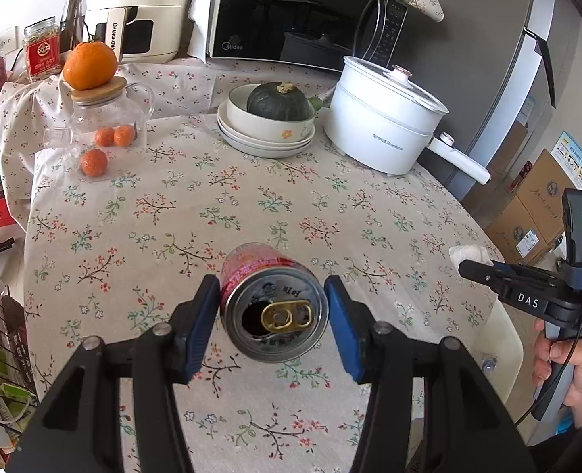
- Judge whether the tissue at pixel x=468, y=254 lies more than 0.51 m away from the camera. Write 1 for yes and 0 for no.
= 0
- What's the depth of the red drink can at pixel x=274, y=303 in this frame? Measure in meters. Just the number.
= 0.098
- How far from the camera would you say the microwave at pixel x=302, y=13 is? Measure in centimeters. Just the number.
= 33.6
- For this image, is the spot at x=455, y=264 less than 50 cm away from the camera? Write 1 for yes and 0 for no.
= 1
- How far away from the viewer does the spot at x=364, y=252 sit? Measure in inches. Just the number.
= 12.5
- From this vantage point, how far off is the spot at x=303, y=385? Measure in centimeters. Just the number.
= 19.9
